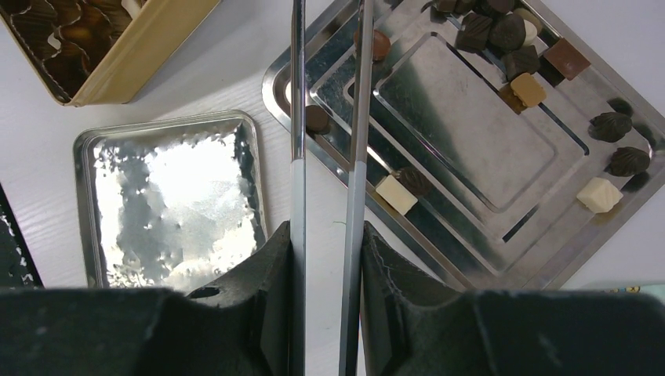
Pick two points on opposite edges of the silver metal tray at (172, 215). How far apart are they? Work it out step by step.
True span: about 18.8 cm
Opposite edges: (79, 219), (261, 194)
Apparent span = sqrt((261 - 79)^2 + (219 - 194)^2) = 184 px
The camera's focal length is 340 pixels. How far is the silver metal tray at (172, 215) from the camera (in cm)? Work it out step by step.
Distance = focal length * true span / apparent span = 340 * 18.8 / 184 = 34.7 cm
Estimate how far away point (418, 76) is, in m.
0.336
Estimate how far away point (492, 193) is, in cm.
33.3
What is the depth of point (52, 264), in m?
0.344
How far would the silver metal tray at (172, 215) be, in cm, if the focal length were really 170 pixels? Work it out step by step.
Distance = focal length * true span / apparent span = 170 * 18.8 / 184 = 17.4 cm
